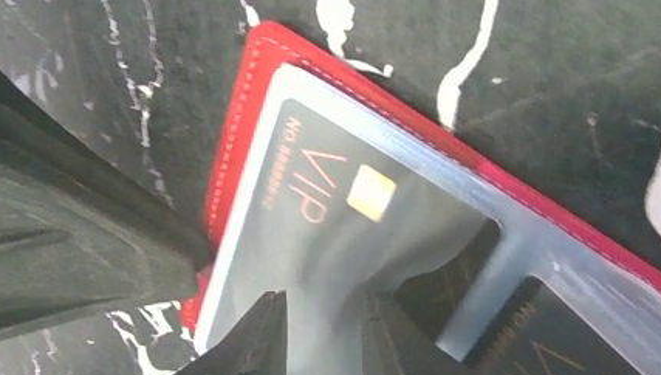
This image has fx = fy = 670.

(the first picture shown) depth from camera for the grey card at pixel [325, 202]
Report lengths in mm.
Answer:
159 mm.
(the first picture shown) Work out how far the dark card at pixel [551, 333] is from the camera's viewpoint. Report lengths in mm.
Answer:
136 mm.
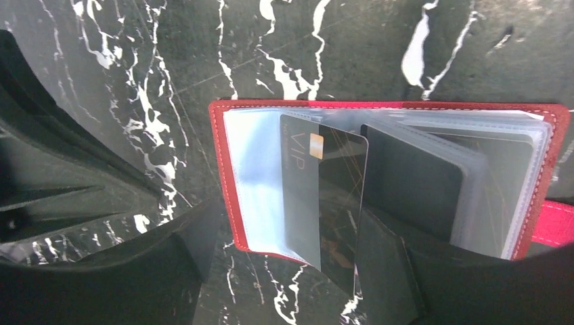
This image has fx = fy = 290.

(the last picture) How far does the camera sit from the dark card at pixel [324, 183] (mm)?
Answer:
134 mm.
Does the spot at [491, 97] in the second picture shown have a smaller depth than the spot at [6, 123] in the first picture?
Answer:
Yes.
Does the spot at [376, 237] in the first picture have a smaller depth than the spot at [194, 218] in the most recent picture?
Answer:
No.
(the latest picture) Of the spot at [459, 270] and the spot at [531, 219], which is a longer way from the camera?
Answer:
The spot at [531, 219].
